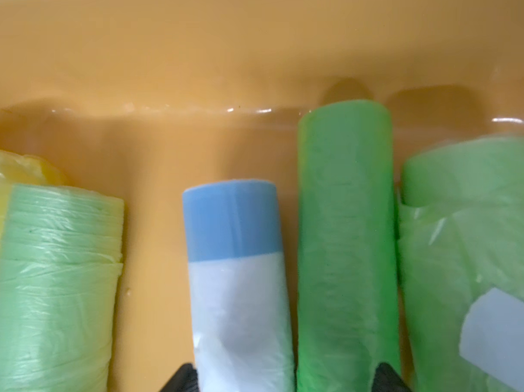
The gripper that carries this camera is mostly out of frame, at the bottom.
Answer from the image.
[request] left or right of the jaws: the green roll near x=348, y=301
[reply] Right
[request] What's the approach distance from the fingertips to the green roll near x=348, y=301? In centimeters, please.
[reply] 2.3 cm
